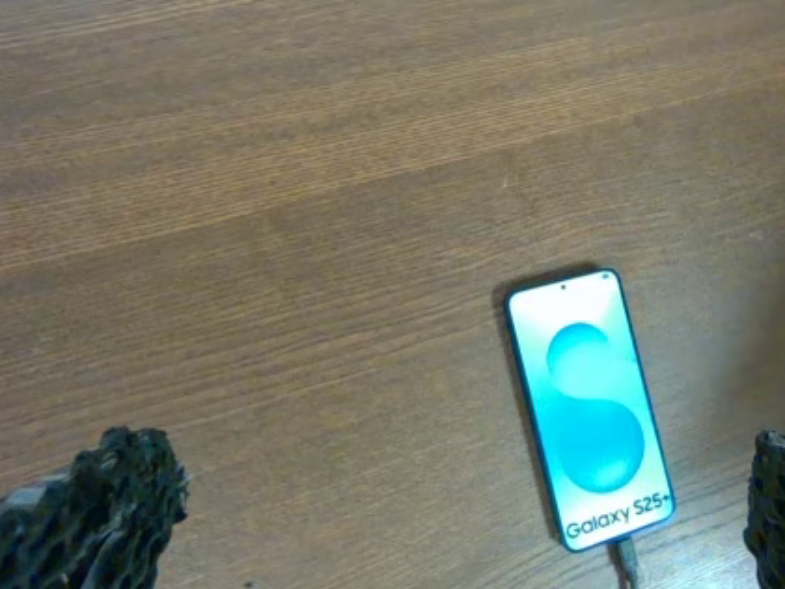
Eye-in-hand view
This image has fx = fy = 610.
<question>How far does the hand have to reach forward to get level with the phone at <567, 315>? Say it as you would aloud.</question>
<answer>twenty-four centimetres</answer>
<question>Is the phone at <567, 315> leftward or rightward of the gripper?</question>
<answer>right</answer>
